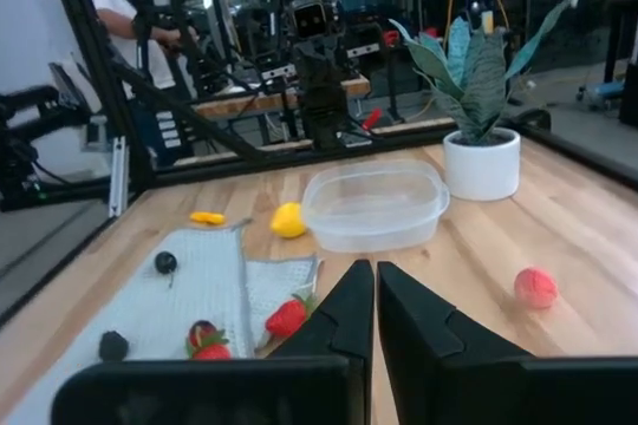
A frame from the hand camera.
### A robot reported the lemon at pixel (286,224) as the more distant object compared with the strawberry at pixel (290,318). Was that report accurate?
yes

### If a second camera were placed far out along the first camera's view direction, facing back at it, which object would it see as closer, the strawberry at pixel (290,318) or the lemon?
the lemon

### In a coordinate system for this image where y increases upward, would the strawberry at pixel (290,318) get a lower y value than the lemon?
yes

